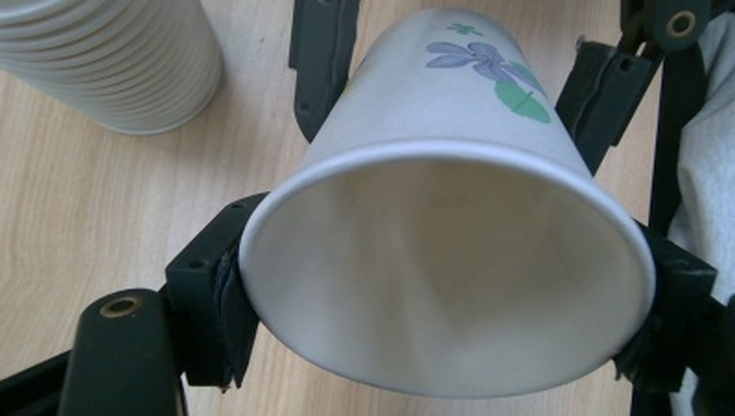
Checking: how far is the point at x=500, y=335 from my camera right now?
~8.4 cm

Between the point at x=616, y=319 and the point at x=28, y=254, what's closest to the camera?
the point at x=616, y=319

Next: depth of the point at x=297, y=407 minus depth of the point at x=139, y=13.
~6.1 cm

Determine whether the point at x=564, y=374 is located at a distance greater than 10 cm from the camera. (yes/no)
no

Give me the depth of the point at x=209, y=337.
~6.6 cm

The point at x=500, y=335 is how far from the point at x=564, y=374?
~1.4 cm

